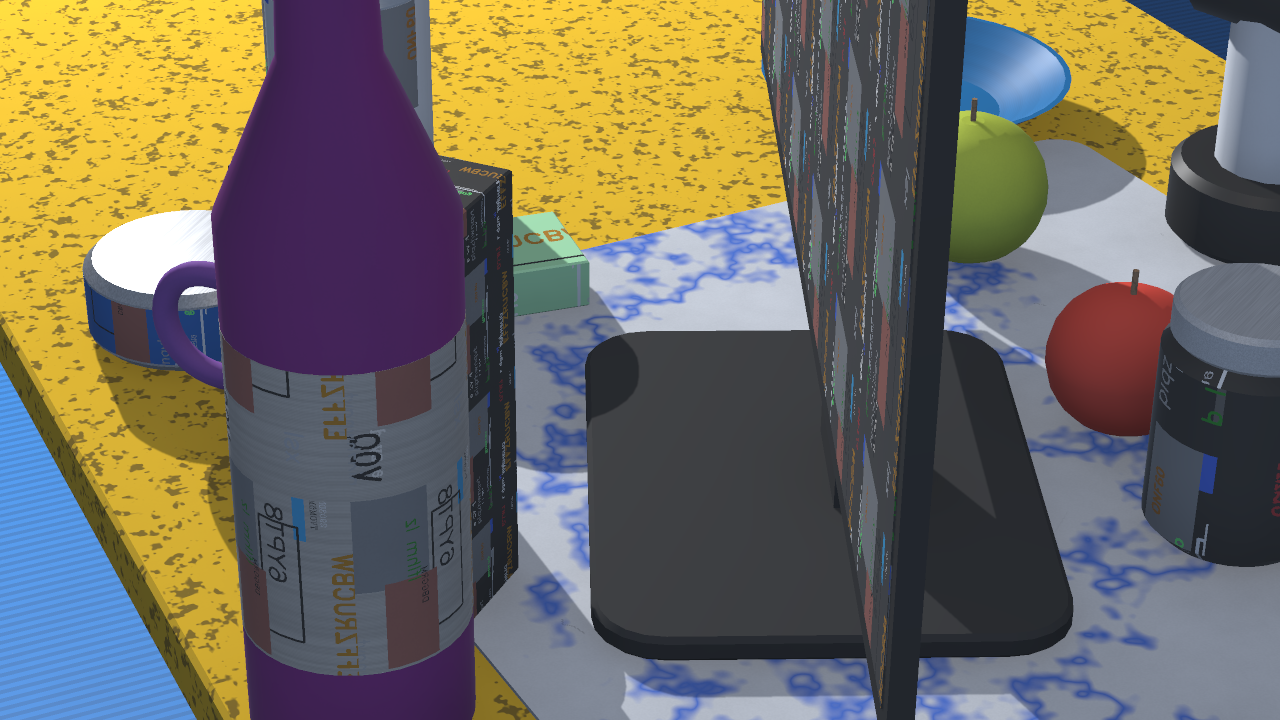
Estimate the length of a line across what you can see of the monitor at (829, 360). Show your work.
Actual size ~ 16.8 cm
Endpoints: (585, 366), (999, 356)
Size in the image = sqrt((999 - 585)**2 + (366 - 356)**2) = 414 px
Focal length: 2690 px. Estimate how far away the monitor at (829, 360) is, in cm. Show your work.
Distance = focal length * actual size / size in the image = 2690 * 16.8 / 414 = 109.2 cm
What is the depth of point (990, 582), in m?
0.955
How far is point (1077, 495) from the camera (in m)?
1.024
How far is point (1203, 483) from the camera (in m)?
0.965
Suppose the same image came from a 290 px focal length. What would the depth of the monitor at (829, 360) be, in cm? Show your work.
Distance = focal length * actual size / size in the image = 290 * 16.8 / 414 = 11.8 cm
